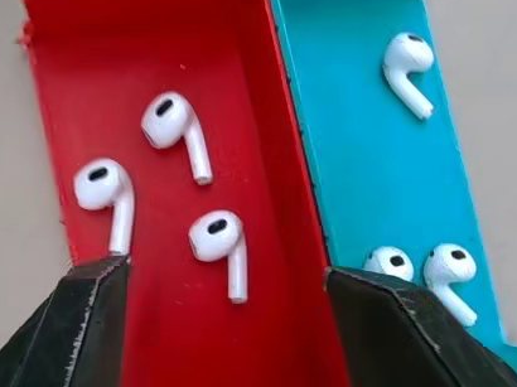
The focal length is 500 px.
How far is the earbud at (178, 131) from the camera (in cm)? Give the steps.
True span ~ 2.9 cm
Edges: (150, 103), (210, 163)
Span in the image = sqrt((210 - 150)**2 + (163 - 103)**2) = 85 px
Distance = focal length * true span / span in the image = 500 * 2.9 / 85 = 17.1 cm
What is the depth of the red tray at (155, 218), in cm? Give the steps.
True span ~ 8.1 cm
Edges: (69, 238), (309, 185)
Span in the image = sqrt((309 - 69)**2 + (238 - 185)**2) = 246 px
Distance = focal length * true span / span in the image = 500 * 8.1 / 246 = 16.5 cm
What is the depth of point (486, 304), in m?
0.188
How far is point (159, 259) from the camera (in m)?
0.173
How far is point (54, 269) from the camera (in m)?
0.168
